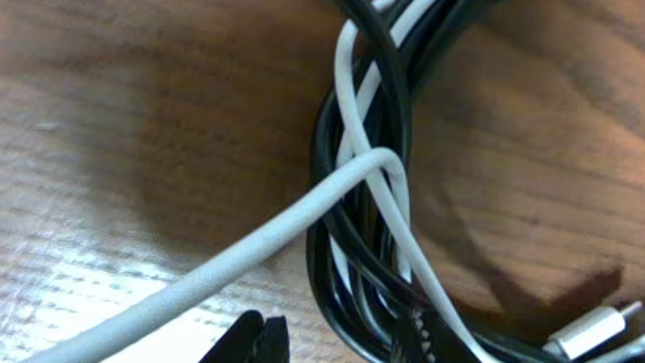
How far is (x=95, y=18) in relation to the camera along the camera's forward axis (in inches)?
3.76

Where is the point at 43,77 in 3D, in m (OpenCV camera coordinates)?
(-0.052, -0.020, 0.097)

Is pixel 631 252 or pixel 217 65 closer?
pixel 217 65

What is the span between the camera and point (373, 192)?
0.103 meters

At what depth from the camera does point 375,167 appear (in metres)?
0.100

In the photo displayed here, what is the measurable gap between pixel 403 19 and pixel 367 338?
2.75 inches

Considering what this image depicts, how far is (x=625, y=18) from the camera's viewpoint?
116mm

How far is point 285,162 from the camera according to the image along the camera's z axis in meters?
0.109

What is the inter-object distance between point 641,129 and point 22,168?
0.140 m

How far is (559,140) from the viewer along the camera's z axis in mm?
121

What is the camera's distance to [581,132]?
4.77 inches

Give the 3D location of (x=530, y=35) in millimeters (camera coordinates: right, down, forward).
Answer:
(47, -33, 112)

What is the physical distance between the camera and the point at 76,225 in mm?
105

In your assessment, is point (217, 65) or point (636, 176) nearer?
point (217, 65)

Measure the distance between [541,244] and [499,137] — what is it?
0.031 m

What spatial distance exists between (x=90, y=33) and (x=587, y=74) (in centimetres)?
10.8

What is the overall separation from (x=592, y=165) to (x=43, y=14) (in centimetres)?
12.5

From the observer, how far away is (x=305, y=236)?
0.375 feet

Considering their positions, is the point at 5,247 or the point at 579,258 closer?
the point at 5,247

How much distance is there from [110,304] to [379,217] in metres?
0.060

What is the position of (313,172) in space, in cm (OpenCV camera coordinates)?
(-0.2, -0.2, 10.7)
